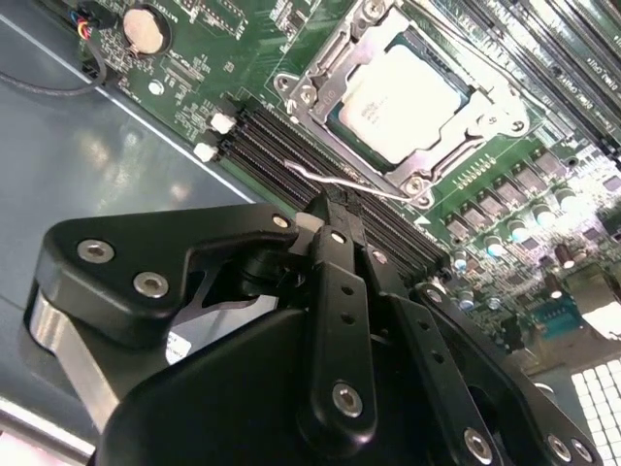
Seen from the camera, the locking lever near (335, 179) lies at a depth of 20.6 centimeters.
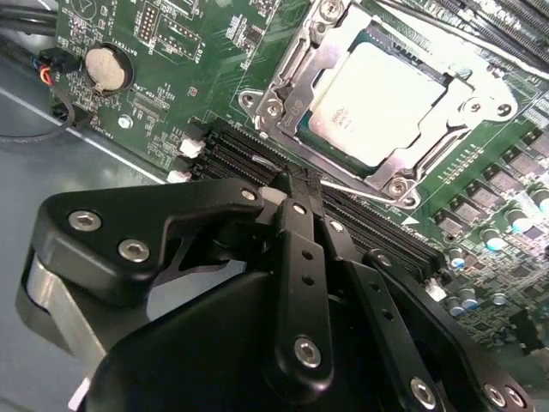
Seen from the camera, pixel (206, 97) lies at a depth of 16.3 centimeters.
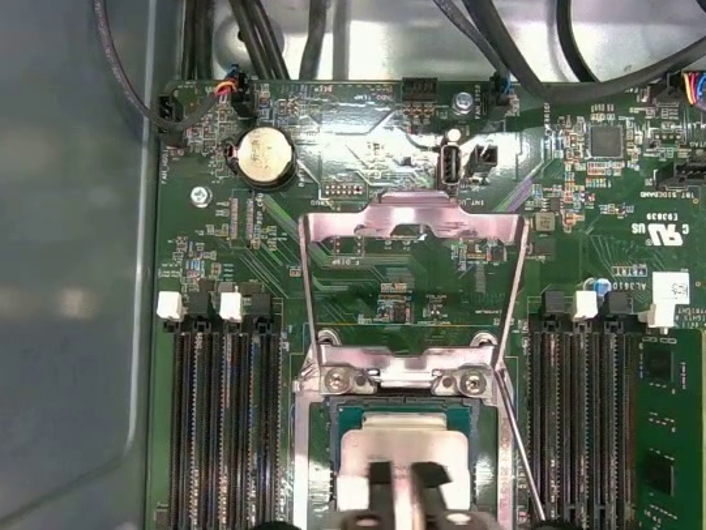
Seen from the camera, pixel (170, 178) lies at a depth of 19.2 centimeters.
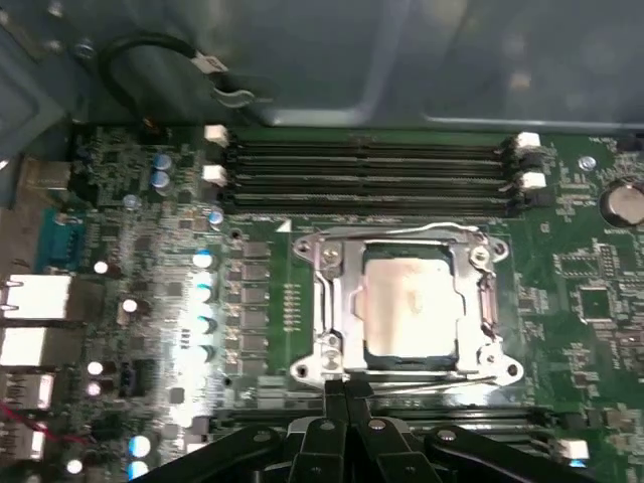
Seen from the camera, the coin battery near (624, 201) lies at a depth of 19.4 centimeters.
